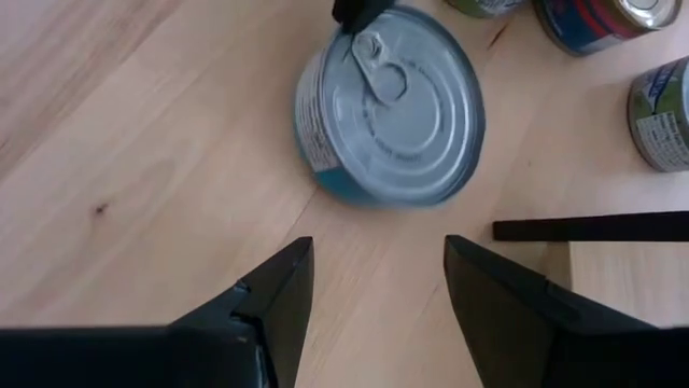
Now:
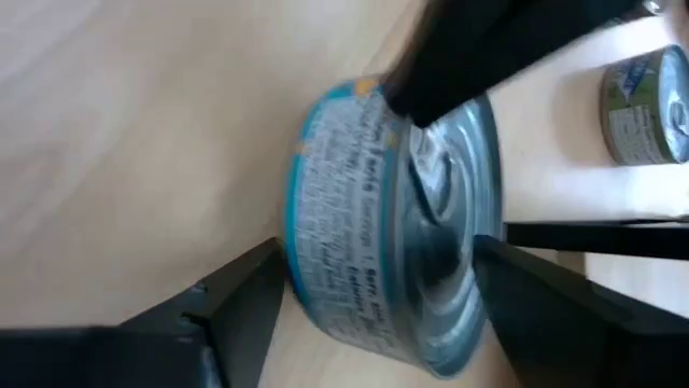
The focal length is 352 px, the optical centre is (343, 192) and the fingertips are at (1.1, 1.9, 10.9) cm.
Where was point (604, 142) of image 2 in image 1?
[636, 150]
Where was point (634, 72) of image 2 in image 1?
[659, 80]
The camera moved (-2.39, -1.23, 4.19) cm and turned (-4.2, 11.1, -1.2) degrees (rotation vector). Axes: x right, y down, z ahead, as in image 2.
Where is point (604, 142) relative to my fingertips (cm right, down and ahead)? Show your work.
In image 1: (636, 150)
Lens distortion: small
With the camera's turn undone = (636, 150) rotated by (4.2, -11.1, 1.2) degrees = (539, 135)
Parallax in x = 539 − 604 = -65 px
Pixels from centre = 539 − 343 = 196 px
Depth = (focal length × move right − pixels from centre × move ahead) ÷ parallax = (352 × (-2.39) − 196 × 4.19) ÷ (-65) = (-841.28 − 821.24) ÷ (-65) = -1662.52 ÷ (-65) = 25.6 cm
Right of the camera ≈ 19.2 cm
Down from the camera ≈ -3.7 cm
From the fingertips = (right, down, depth) − fingertips = (19.2, -3.7, 25.6) − (1.1, 1.9, 10.9) = (18.1, -5.6, 14.7) cm
Between the fingers? no
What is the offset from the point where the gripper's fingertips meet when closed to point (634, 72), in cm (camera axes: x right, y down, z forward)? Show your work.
In image 1: (659, 80)
Lens distortion: small
With the camera's turn undone = (659, 80) rotated by (4.2, -11.1, 1.2) degrees = (561, 74)
Parallax in x = 561 − 634 = -73 px
Pixels from centre = 561 − 343 = 218 px
Depth = (focal length × move right − pixels from centre × move ahead) ÷ parallax = (352 × (-2.39) − 218 × 4.19) ÷ (-73) = (-841.28 − 913.42) ÷ (-73) = -1754.7 ÷ (-73) = 24.0 cm
Right of the camera ≈ 20.1 cm
Down from the camera ≈ -8.3 cm
From the fingertips = (right, down, depth) − fingertips = (20.1, -8.3, 24.0) − (1.1, 1.9, 10.9) = (19.0, -10.2, 13.1) cm
Between the fingers? no
